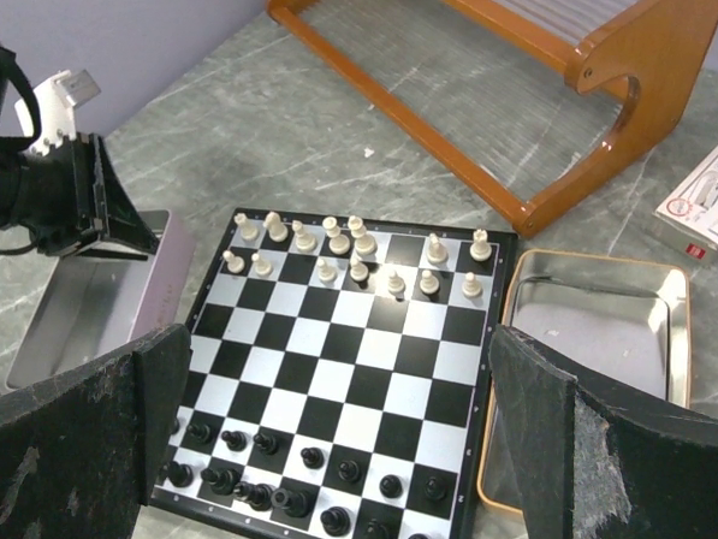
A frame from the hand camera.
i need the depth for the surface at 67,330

518 mm

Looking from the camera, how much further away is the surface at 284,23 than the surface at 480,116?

134 mm

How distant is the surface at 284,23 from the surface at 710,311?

584 mm

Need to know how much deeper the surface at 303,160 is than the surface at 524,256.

173 mm

